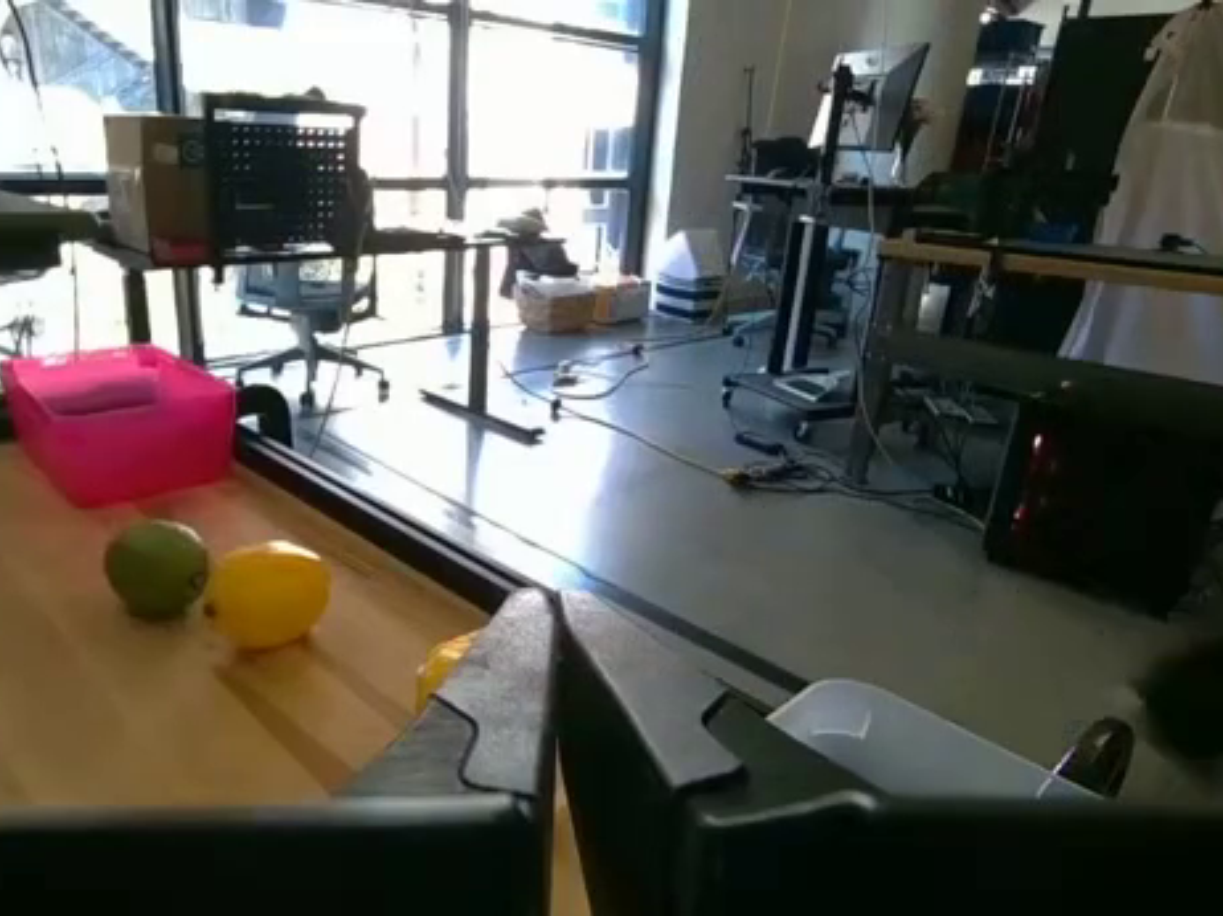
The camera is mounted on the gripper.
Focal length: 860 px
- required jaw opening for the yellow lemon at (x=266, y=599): 2.2 in
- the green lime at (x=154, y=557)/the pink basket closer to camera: The green lime
